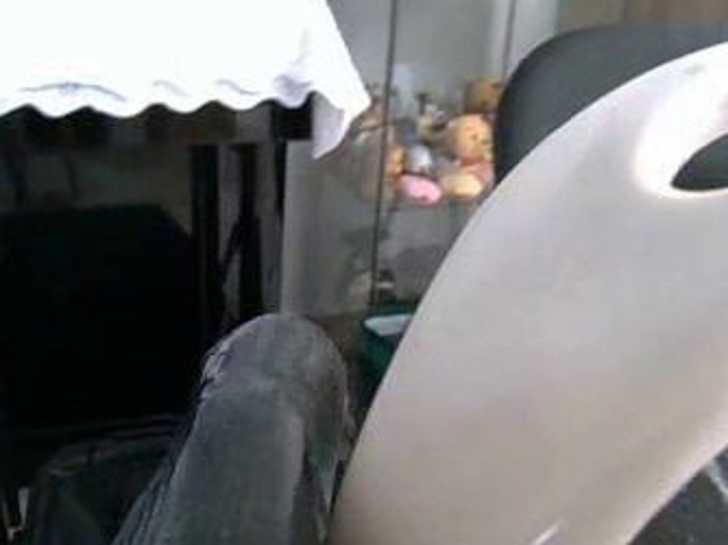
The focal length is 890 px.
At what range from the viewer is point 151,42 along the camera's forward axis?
32.36 inches

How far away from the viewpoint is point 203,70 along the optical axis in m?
0.845

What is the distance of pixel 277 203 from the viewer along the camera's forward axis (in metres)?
1.036

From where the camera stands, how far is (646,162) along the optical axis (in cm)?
6.4

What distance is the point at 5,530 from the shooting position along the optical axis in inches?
35.77

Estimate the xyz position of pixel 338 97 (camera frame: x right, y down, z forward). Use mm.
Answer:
(-24, -168, 874)

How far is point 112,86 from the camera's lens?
817mm

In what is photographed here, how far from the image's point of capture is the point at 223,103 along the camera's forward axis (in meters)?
0.862

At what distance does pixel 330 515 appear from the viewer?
67 mm

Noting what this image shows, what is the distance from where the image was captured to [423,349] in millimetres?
66

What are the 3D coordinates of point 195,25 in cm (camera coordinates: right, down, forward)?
(-15.6, -22.8, 83.4)
